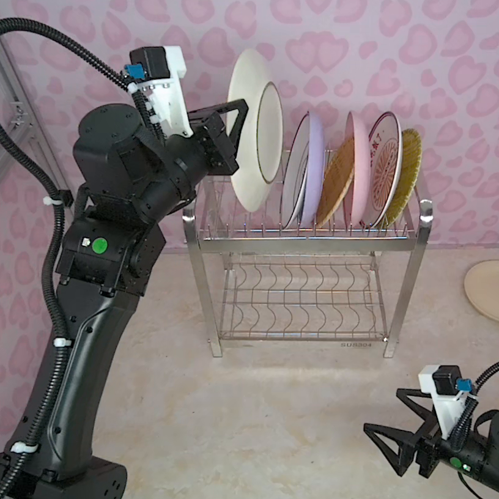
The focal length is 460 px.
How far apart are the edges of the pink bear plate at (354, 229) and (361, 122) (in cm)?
16.8
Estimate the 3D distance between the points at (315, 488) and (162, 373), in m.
0.403
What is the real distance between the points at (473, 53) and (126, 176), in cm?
77.2
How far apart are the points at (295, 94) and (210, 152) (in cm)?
52.5
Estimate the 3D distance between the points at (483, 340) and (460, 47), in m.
0.619
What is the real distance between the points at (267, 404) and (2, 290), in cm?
57.2
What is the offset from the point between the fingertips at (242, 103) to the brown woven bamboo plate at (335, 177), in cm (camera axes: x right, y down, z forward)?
14.6, 1.9, 29.6
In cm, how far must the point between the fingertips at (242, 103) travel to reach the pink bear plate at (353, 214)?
26.5
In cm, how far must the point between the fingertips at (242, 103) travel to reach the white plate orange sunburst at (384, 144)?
34.5
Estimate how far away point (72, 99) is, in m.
0.943
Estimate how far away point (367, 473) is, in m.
0.857
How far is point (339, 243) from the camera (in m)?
0.753
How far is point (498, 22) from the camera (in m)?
0.845
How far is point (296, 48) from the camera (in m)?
0.882
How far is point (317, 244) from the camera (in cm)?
75.8
